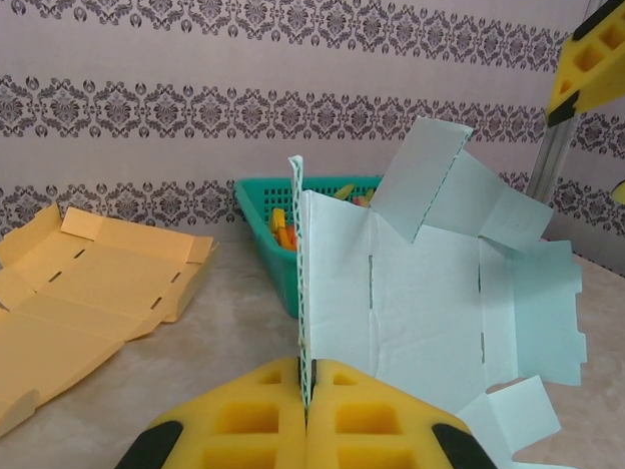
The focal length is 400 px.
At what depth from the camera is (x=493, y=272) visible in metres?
0.245

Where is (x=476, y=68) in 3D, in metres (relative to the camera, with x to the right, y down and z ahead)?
(0.286, -0.289, 0.690)

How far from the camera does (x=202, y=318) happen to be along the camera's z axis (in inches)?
17.82

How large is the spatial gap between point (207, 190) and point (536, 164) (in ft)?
2.254

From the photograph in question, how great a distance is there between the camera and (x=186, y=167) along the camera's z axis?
566 mm

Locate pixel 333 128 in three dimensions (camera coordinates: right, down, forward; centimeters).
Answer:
(3.3, -16.9, 63.2)

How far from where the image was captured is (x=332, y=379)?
0.081 meters

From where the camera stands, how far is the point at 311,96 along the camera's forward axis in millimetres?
597

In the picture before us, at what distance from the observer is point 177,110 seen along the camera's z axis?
0.530 metres

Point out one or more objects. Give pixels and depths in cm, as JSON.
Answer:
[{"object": "box", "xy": [431, 284], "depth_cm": 18.6}]

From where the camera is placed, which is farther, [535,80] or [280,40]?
[535,80]

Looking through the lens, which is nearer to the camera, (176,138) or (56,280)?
(56,280)

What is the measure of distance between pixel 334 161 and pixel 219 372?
0.396 metres

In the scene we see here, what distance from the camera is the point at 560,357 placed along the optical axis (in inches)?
10.13

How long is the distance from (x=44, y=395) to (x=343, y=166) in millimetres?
507

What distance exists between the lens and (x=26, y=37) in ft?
1.432

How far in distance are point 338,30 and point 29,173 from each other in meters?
0.462
